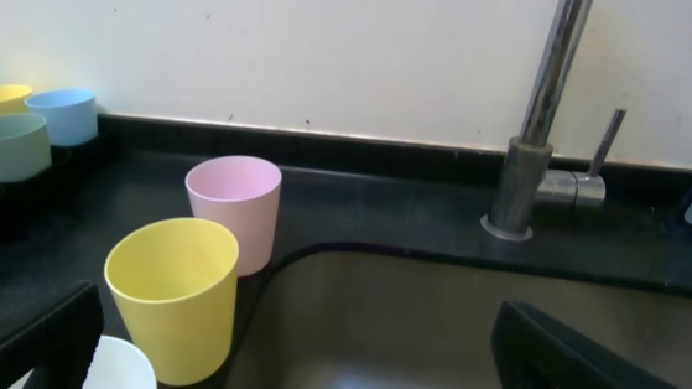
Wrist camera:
Operator: Which way, right or left, should you tell someone standing behind the camera and facing the same way to turn so the faucet at (529, 183) is straight ahead?
A) right
B) left
Robot: A
Operator: Suppose I rotate this shot 90° counterclockwise to make it portrait. Will the yellow cup at (171, 263) sit lower or higher in the frame than the faucet at (529, 183)?
A) lower
B) higher
Robot: A
